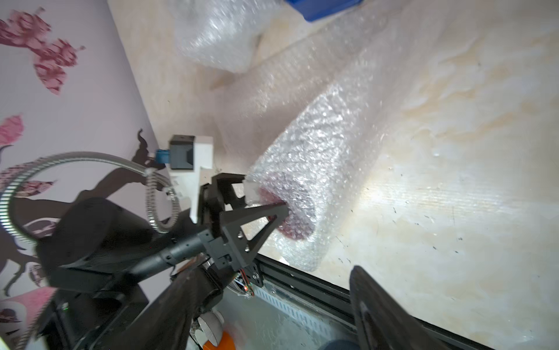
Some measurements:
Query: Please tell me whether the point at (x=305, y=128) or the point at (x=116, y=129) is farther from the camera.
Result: the point at (x=116, y=129)
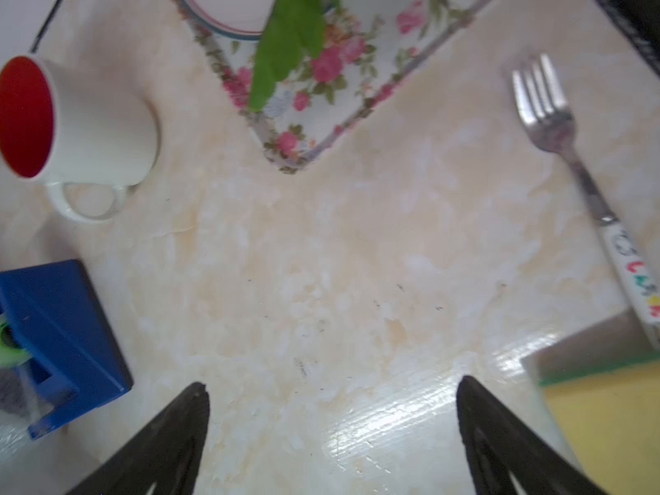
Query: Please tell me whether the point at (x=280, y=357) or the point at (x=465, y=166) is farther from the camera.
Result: the point at (x=280, y=357)
